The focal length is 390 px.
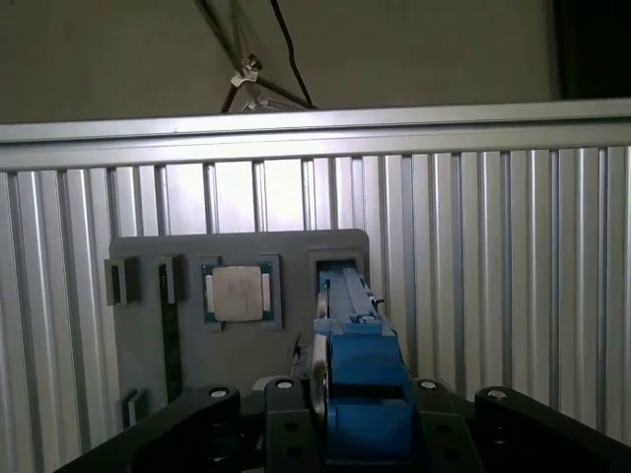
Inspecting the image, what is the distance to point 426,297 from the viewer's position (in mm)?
317

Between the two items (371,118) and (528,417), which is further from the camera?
(371,118)

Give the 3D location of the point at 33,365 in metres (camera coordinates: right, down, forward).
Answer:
(-0.232, 0.101, 0.317)

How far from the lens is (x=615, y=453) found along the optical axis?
0.270ft

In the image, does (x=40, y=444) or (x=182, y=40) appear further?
(x=182, y=40)

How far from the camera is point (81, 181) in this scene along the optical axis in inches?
12.20

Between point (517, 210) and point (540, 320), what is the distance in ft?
0.306

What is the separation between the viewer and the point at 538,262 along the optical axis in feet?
1.041

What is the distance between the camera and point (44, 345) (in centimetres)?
31.7

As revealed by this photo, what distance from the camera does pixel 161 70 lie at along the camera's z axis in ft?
3.513

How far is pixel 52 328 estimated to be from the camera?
0.316m

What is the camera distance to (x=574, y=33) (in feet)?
3.359

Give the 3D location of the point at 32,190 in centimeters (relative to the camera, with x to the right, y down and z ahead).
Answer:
(-22.7, -4.1, 31.0)

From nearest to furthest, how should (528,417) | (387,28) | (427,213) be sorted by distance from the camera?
(528,417)
(427,213)
(387,28)

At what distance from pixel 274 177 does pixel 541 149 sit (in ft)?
0.713

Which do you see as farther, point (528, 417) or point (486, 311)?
point (486, 311)

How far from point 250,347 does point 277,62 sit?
938 mm

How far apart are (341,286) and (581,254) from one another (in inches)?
9.13

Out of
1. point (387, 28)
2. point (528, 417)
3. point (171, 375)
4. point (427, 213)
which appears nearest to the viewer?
point (528, 417)

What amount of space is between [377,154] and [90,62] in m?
1.101

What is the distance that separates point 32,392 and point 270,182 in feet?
0.860

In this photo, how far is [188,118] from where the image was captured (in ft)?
1.009

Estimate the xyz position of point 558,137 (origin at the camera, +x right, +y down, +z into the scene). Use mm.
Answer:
(198, -85, 314)
